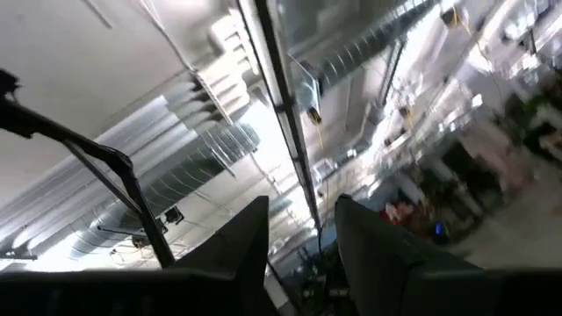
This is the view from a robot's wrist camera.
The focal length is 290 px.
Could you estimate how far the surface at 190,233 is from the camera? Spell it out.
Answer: Three hundred two centimetres.
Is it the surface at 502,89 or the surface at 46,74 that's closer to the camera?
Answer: The surface at 46,74.
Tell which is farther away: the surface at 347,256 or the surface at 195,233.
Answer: The surface at 195,233.
